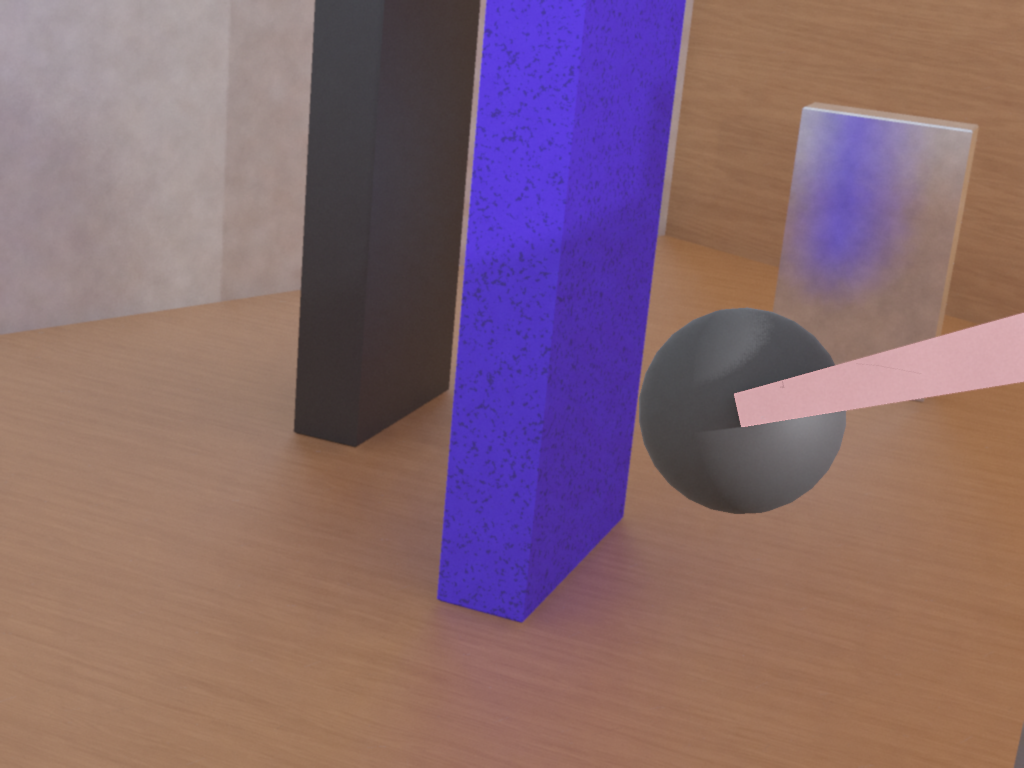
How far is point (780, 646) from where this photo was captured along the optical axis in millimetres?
2378

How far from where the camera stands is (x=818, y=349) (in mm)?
347

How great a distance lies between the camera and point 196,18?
3.614 metres

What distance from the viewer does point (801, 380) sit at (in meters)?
0.323

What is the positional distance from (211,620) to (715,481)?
6.683 ft

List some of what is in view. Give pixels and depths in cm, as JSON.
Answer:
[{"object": "ball", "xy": [709, 420], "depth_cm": 33.7}]

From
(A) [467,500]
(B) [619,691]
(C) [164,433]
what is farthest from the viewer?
(C) [164,433]

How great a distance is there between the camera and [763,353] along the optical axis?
338mm

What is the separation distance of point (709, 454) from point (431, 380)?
2.960m

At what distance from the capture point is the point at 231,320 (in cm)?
374.8

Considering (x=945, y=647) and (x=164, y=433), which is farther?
(x=164, y=433)

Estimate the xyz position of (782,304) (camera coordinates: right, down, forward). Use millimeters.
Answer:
(638, -188, 3683)

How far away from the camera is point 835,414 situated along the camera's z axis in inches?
13.52

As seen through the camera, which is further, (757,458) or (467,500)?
(467,500)

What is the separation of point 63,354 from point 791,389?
10.625 feet

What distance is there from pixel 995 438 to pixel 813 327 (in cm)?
49.8

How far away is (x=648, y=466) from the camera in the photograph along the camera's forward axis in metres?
3.062

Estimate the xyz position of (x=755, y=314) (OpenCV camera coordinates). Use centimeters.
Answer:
(5.4, -1.6, 34.9)
